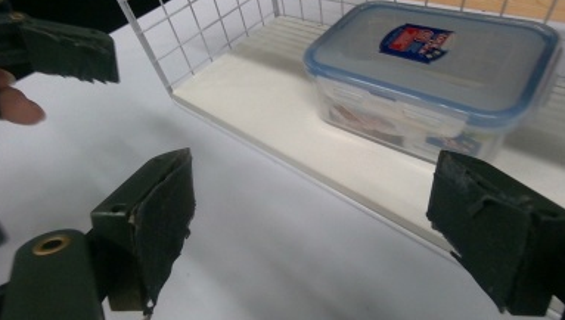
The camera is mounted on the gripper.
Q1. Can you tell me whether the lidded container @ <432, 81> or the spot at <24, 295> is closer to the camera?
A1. spot at <24, 295>

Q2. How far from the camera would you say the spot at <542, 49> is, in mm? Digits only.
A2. 165

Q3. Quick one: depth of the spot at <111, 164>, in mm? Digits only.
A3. 261

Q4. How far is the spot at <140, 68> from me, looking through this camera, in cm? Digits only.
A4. 35.7

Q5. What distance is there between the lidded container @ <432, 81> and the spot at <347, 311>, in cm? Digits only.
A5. 12.4

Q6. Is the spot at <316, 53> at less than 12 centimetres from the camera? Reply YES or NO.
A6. NO

